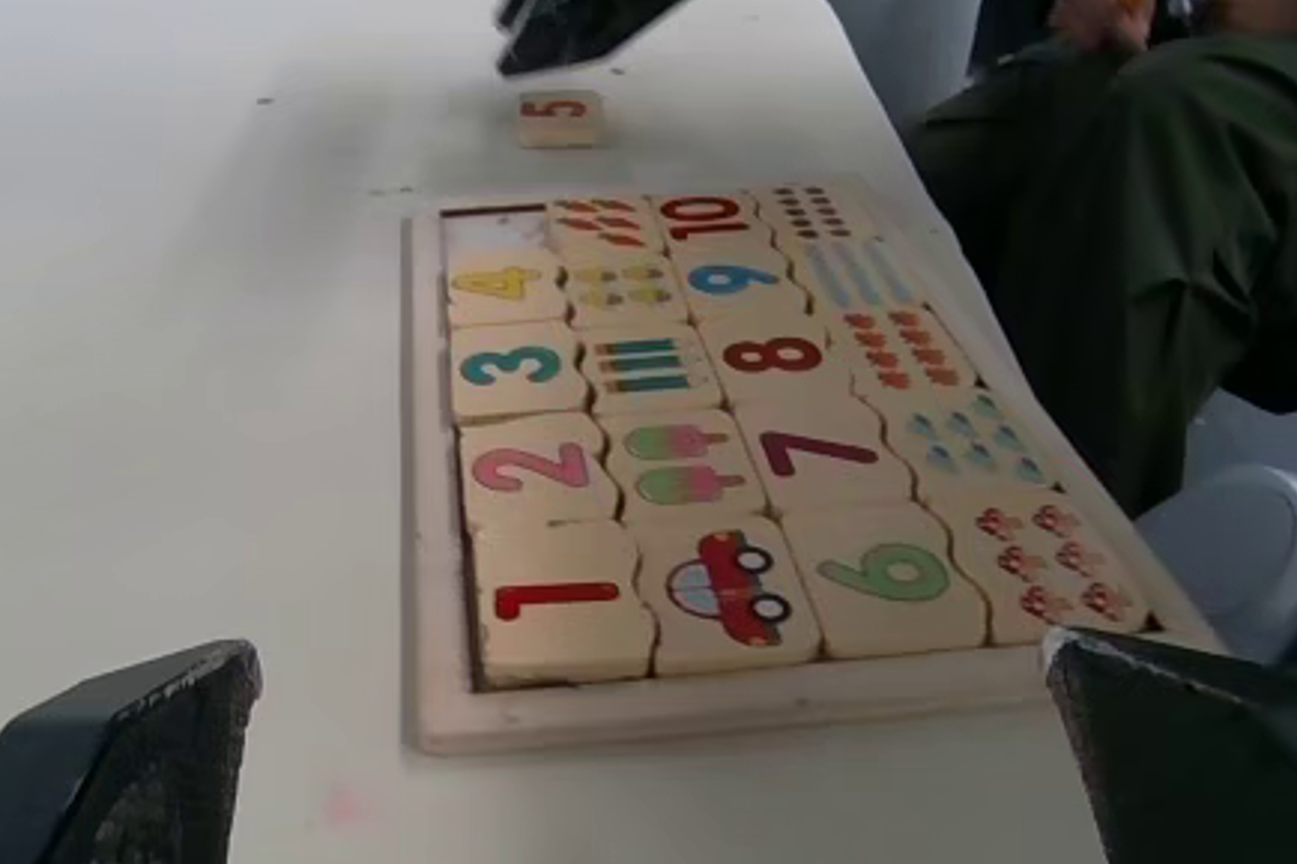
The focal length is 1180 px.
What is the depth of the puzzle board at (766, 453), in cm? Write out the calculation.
Actual size ≈ 12.9 cm
Opposite edges: (413, 480), (1057, 432)
Size in pixels = √((1057 - 413)² + (480 - 432)²) = 646 px
Depth = focal length · actual size / size in pixels = 1180 · 12.9 / 646 = 23.6 cm
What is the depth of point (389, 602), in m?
0.204
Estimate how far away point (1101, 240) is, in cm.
91.5
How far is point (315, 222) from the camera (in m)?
0.329
